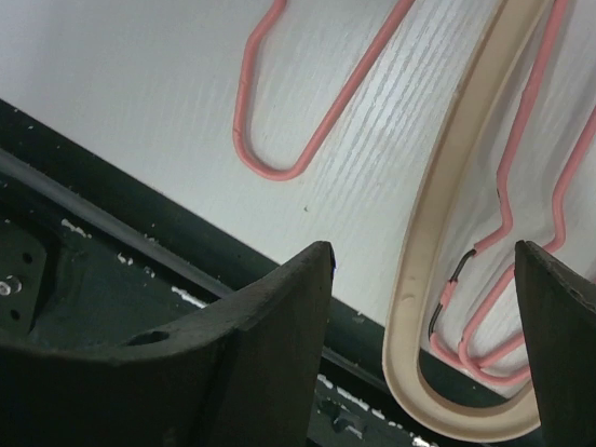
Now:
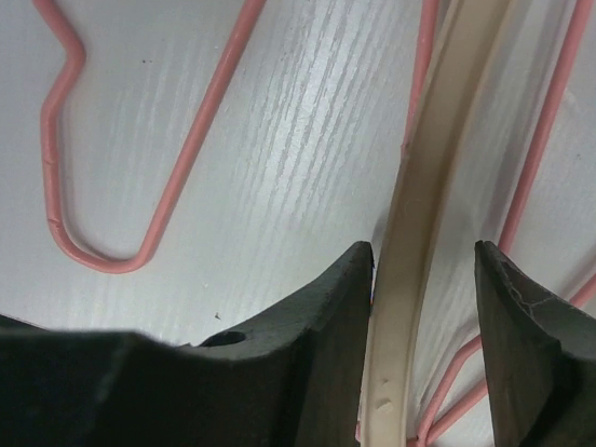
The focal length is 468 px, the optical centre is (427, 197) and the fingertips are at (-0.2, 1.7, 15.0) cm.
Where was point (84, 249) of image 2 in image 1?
[254, 159]
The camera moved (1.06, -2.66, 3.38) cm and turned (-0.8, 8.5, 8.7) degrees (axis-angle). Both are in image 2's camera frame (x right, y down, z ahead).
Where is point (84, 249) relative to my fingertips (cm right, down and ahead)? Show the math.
In image 1: (254, 159)
Lens distortion: small
Without the rotation = (254, 159) rotated by (0.8, -8.5, -8.7) degrees = (165, 184)
Parallax in x = 165 - 84 = 81 px
Pixels from centre = 165 - 427 = -262 px
Depth = (focal length · move right - pixels from centre · move ahead) / parallax = (468 · 1.06 - (-262) · 3.38) / 81 = (496.08 - (-885.56)) / 81 = 1381.64 / 81 = 17.1 cm
Right of the camera = (x - centre x) · depth / focal length = (84 - 427) · 17.1 / 468 = -12.5 cm
Down from the camera = (y - centre y) · depth / focal length = (249 - 197) · 17.1 / 468 = 1.9 cm
Offset = (right, down, depth) - fingertips = (-12.5, 1.9, 17.1) - (-0.2, 1.7, 15.0) = (-12.3, 0.2, 2.1) cm
Between the fingers? no
